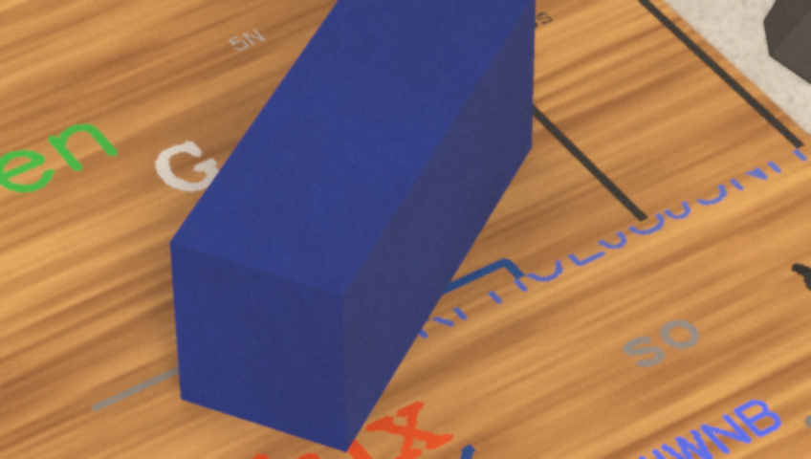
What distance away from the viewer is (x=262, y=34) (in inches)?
38.41

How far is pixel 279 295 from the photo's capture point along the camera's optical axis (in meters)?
0.837

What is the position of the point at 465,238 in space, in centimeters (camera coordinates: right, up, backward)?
(1.5, -0.2, -90.8)

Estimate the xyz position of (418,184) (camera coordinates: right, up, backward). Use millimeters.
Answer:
(3, 11, -858)

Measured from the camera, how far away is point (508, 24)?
0.896 metres

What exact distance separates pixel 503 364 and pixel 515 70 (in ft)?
0.253

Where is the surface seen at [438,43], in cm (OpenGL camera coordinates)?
(0.8, 4.6, -89.1)

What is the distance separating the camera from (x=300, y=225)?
0.844m

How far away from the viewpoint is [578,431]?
869mm

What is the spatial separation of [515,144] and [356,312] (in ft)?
0.341

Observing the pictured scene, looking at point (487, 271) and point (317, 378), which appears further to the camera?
point (487, 271)

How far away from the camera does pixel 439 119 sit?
0.871 metres

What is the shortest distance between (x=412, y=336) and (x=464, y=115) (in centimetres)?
5.7

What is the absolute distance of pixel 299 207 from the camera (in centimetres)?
84.9

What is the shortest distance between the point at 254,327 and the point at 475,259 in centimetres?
8.5

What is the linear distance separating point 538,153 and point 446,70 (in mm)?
65

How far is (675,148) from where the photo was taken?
37.08 inches

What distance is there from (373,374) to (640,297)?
0.253 feet

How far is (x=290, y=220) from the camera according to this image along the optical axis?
2.774 feet
